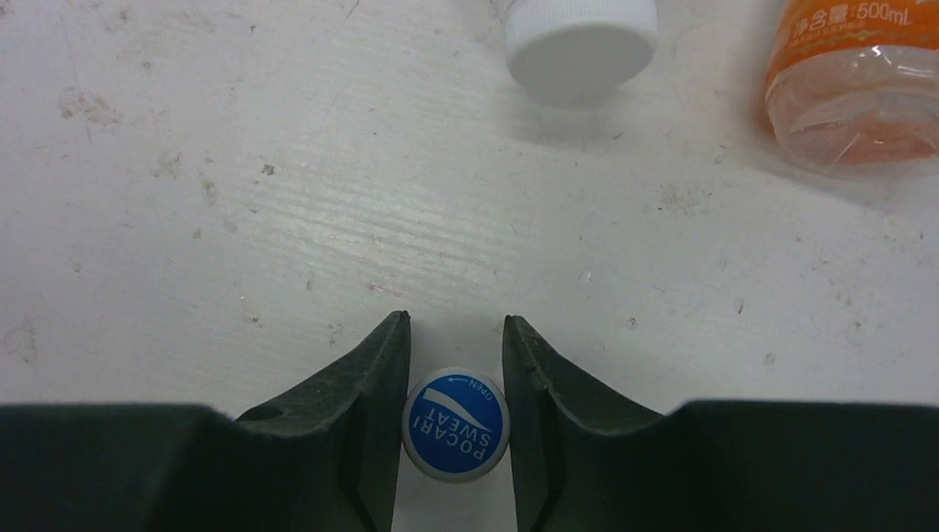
If the image's left-right axis were kept as is, which side of the bottle @ [852, 78] would the cap @ [581, 43] be on: left or right?
Answer:
left
If the arm reached for the image centre instead of the bottle @ [852, 78], which way would it need to shift to reach the bottle @ [852, 78], left or right?
Answer:
right
